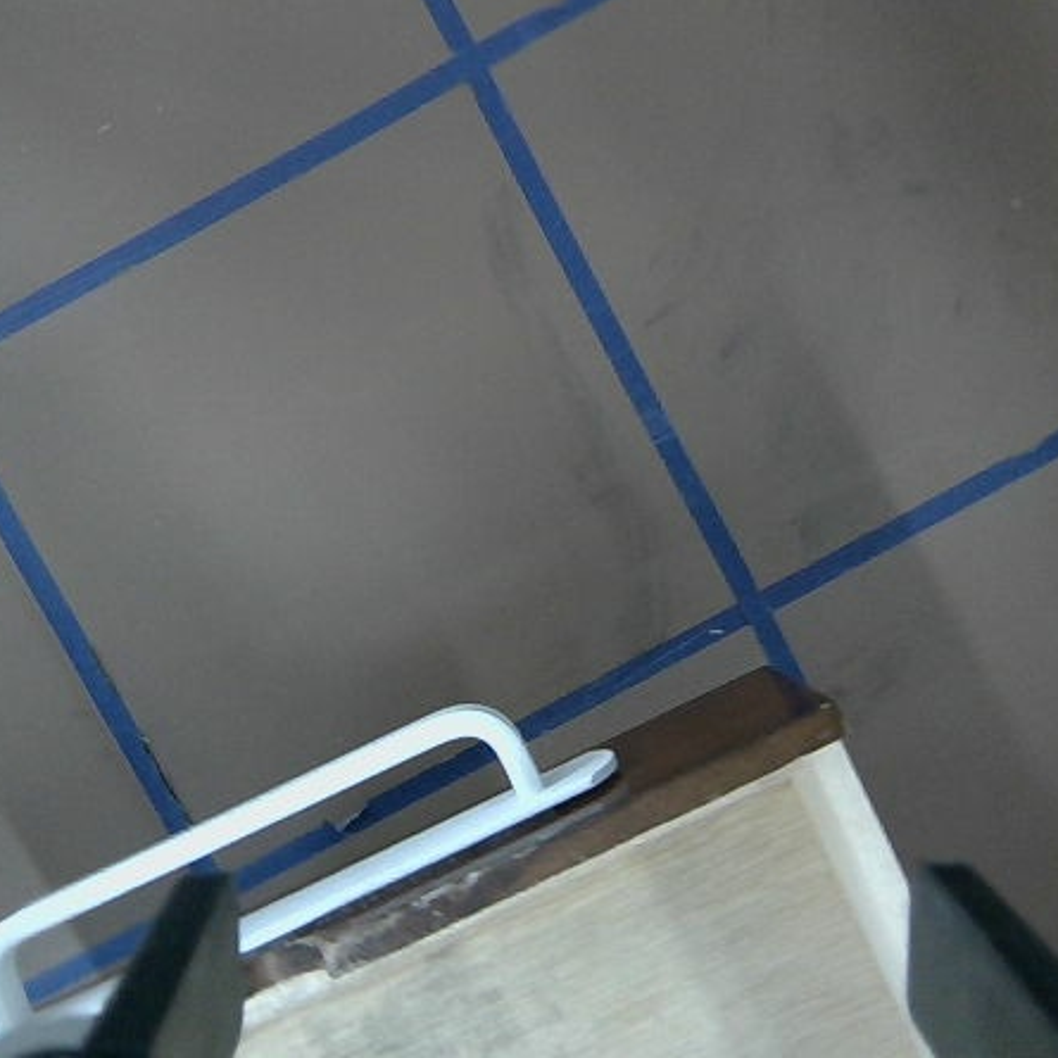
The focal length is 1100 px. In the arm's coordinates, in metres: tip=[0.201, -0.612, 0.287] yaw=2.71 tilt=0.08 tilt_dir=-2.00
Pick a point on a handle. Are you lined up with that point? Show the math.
Handle: pixel (538, 790)
Going straight down, the gripper lands at: (516, 622)
Offset right in the image ≈ 0.002 m
Offset up in the image ≈ -0.026 m
Image right, in the arm's axes = (cos(yaw), sin(yaw)) = (cos(2.71), sin(2.71)) = (-0.908, 0.418)
Image up, in the arm's axes = (-sin(yaw), cos(yaw)) = (-0.418, -0.908)
Move = offset right × image right + offset up × image up = 0.002 × (-0.908, 0.418) + (-0.026) × (-0.418, -0.908) = (0.009, 0.024) m
Target = tip + move = (0.201, -0.612) + (0.009, 0.024) = (0.210, -0.588) m
Length of the move = √(0.009² + 0.024²) = 0.026 m
Lined up (within 0.02 m)? 0.026 ≥ 0.02, so no
